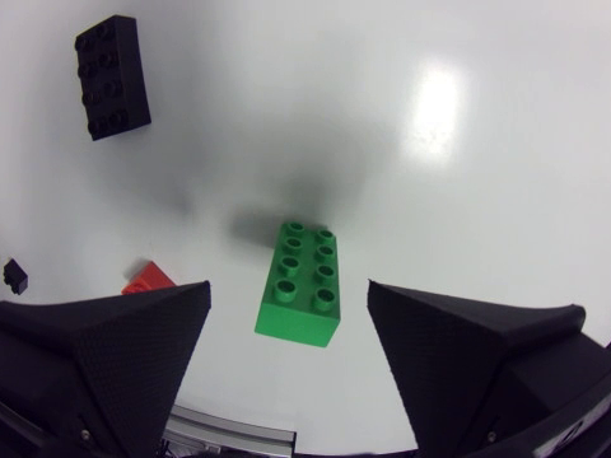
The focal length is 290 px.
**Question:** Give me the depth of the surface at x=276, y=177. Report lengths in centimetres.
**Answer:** 14.5

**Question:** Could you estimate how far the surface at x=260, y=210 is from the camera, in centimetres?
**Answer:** 15.5

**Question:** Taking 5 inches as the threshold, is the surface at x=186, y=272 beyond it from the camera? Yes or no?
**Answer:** yes

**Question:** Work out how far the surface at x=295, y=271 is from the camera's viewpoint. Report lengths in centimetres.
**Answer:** 12.0

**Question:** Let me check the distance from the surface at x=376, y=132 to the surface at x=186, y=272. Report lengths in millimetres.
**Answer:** 146

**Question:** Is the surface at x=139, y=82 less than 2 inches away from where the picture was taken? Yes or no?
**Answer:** no

